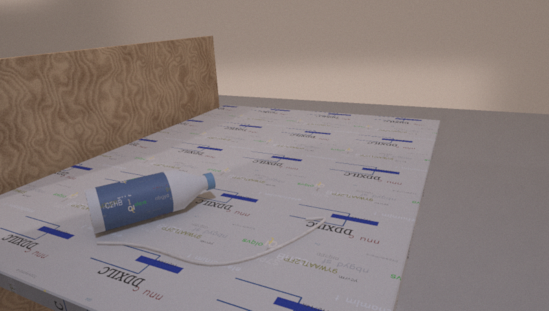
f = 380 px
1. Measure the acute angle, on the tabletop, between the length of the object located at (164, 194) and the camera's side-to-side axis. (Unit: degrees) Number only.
30
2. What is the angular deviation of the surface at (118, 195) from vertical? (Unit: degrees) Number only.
48
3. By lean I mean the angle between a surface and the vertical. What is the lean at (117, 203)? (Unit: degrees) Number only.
27
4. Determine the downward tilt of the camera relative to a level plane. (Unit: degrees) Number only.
20
